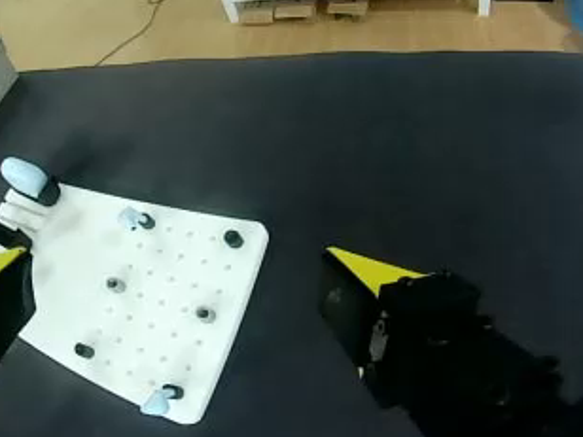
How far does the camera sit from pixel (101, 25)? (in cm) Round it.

192 centimetres

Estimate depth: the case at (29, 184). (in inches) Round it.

12 inches

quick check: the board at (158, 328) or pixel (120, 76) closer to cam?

The board at (158, 328)

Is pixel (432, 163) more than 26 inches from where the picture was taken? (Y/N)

N

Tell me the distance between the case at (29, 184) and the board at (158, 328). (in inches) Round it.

7 inches

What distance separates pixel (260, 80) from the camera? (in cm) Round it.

39 centimetres

